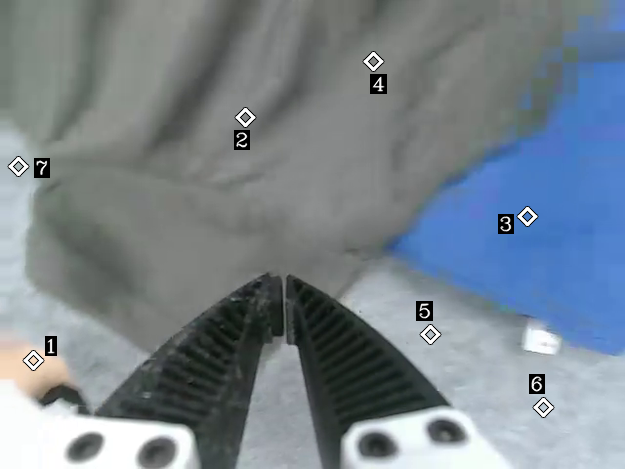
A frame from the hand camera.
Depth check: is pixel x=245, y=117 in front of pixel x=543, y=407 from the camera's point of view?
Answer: Yes.
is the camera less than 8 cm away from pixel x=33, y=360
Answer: No.
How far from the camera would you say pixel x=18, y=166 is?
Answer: Approx. 17.0 cm.
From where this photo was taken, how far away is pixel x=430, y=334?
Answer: Approx. 23.0 cm.
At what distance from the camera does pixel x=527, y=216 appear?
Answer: Approx. 18.4 cm.
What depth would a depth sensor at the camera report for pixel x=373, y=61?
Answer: Approx. 17.6 cm.
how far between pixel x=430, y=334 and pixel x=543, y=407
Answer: Approx. 9.6 cm.
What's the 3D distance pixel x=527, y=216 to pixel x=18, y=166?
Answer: Approx. 20.3 cm.
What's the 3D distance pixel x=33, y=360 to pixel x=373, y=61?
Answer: Approx. 19.4 cm.
